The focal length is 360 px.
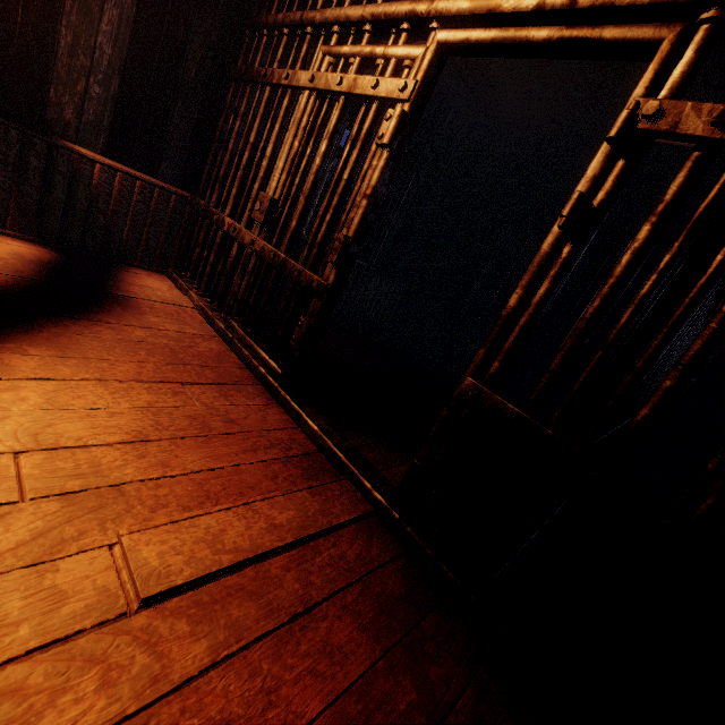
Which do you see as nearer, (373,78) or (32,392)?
(32,392)

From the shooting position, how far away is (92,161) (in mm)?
3025

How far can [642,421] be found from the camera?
126 cm

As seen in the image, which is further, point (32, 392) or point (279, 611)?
point (32, 392)

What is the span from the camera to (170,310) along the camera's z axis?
305 centimetres

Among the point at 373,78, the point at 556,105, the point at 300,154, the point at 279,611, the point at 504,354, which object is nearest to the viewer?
the point at 279,611

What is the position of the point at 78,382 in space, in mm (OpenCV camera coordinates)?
(-1391, 97, 1777)

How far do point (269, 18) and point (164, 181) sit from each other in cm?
163

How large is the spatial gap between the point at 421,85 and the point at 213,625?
257 cm

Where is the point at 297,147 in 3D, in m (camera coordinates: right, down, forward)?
(-0.48, -1.57, 2.66)

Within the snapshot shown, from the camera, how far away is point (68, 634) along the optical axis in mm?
926

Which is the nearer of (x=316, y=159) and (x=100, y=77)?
(x=316, y=159)

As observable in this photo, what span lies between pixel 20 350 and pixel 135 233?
212 centimetres

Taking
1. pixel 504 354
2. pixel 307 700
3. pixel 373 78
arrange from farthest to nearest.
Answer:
pixel 373 78
pixel 504 354
pixel 307 700

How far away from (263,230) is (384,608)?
2600 mm

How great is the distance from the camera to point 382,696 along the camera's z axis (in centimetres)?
113

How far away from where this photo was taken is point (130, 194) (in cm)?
331

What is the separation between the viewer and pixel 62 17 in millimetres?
2568

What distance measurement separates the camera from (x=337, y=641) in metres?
1.21

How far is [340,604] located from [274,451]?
86cm

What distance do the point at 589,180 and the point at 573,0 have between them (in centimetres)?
74

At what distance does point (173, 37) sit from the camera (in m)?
2.99

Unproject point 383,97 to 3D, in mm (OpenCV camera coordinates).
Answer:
(120, -1521, 2084)
